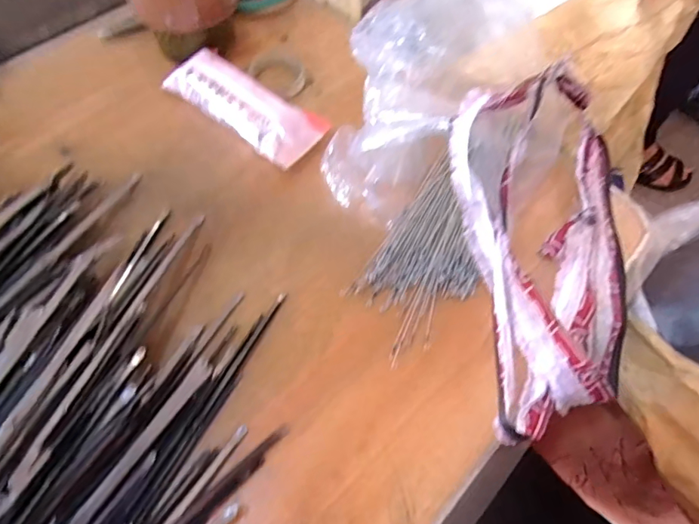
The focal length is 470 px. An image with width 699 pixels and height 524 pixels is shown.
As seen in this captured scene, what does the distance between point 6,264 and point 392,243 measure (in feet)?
0.750

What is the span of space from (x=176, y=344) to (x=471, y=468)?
17.9 cm

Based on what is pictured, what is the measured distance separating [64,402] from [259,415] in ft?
0.317

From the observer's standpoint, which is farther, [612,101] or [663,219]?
[663,219]

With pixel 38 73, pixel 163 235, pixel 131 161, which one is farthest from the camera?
pixel 38 73

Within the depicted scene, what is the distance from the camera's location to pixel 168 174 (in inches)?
13.50

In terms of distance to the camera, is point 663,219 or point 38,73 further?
point 663,219

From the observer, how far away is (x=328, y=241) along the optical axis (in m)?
0.319

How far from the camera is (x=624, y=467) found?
0.490m

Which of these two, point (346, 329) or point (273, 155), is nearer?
point (346, 329)

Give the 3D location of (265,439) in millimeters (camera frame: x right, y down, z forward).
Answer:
(-46, 97, 257)

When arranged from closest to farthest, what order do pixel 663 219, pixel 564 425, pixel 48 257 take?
pixel 48 257 < pixel 663 219 < pixel 564 425

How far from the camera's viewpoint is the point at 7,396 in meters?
0.223

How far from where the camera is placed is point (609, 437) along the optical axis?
1.639 ft

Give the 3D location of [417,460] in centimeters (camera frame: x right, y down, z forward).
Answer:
(3.7, 10.7, 25.4)

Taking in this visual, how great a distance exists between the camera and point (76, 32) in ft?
1.351

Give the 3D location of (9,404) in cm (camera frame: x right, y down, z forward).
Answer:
(-16.1, 6.7, 22.2)

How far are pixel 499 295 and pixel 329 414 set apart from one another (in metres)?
0.114

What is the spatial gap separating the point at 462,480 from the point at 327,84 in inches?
12.25

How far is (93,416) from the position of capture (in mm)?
231

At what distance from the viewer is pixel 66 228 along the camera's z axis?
301 millimetres

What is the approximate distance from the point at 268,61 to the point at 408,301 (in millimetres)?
250

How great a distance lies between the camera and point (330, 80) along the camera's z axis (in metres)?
0.395
